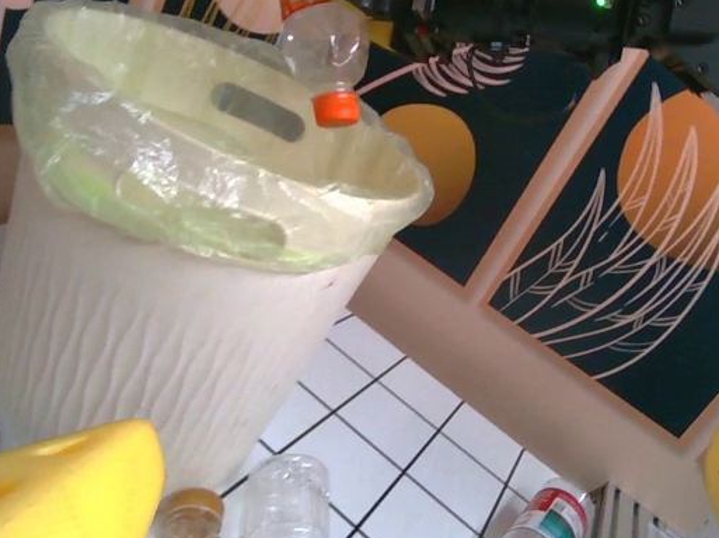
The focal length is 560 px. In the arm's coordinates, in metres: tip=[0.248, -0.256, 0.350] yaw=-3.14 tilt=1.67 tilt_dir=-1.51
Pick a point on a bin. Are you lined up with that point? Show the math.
Bin: at (196, 230)
Where the gripper would land if lowered straight down: below the image
Offset right in the image: about -0.095 m
Offset up in the image: about 0.192 m
Image right, in the arm's axes = (cos(yaw), sin(yaw)) = (cos(-3.14), sin(-3.14)) = (-1.000, -0.002)
Image up, in the arm's axes = (-sin(yaw), cos(yaw)) = (0.002, -1.000)
Move = offset right * image right + offset up * image up = -0.095 * (-1.000, -0.002) + 0.192 * (0.002, -1.000) = (0.095, -0.192) m
Target = tip + move = (0.248, -0.256) + (0.095, -0.192) = (0.343, -0.448) m
Length of the move = sqrt(0.095^2 + (-0.192)^2) = 0.214 m
Lined up (within 0.02 m)? 0.214 >= 0.02, so no
